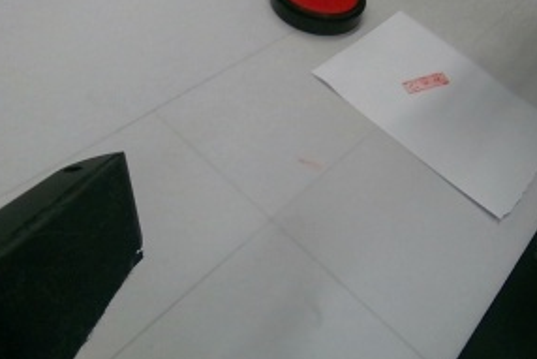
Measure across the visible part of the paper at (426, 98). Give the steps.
Physical size ≈ 14.7 cm
Edges: (352, 45), (534, 175)
Size in the image = √((534 − 352)² + (175 − 45)²) = 224 px
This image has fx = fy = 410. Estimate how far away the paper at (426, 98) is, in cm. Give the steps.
Depth = focal length × physical size / size in the image = 410 × 14.7 / 224 = 26.9 cm
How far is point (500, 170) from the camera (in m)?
0.249
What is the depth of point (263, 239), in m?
0.197
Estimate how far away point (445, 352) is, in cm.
18.7
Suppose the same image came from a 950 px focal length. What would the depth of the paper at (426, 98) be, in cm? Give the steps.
Depth = focal length × physical size / size in the image = 950 × 14.7 / 224 = 62.3 cm
